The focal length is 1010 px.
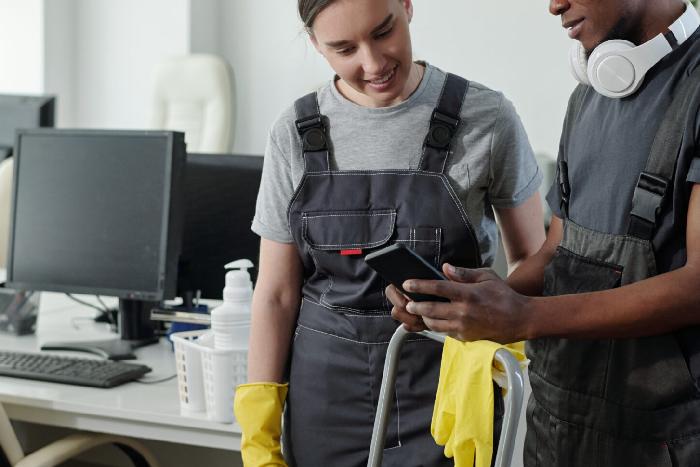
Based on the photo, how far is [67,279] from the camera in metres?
2.32

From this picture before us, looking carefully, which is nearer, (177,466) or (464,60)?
(177,466)

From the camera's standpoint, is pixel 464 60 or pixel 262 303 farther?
pixel 464 60

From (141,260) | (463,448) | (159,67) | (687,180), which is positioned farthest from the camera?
(159,67)

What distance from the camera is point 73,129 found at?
7.61 ft

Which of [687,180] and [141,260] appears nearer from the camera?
[687,180]

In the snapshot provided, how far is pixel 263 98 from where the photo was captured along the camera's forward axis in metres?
6.12

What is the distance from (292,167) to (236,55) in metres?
4.80

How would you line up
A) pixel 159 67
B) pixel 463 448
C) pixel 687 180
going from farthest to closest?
1. pixel 159 67
2. pixel 463 448
3. pixel 687 180

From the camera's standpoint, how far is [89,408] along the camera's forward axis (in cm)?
196

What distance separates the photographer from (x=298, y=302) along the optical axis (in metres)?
1.60

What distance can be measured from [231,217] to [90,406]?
578 mm

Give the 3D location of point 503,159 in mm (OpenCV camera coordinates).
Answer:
(232, -112, 1522)

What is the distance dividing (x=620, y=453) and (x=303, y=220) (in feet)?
1.88

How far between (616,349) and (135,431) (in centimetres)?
107

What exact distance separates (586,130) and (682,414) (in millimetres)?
379

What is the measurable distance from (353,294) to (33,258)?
1.14 m

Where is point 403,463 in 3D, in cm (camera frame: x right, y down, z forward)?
(8, 33, 148)

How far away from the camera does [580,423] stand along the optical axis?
1.24m

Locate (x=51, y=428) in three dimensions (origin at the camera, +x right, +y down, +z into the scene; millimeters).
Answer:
(-723, 472, 2490)

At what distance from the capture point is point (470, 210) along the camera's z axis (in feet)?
4.97

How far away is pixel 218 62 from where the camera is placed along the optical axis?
5.25 metres

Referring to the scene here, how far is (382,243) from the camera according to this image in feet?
4.88
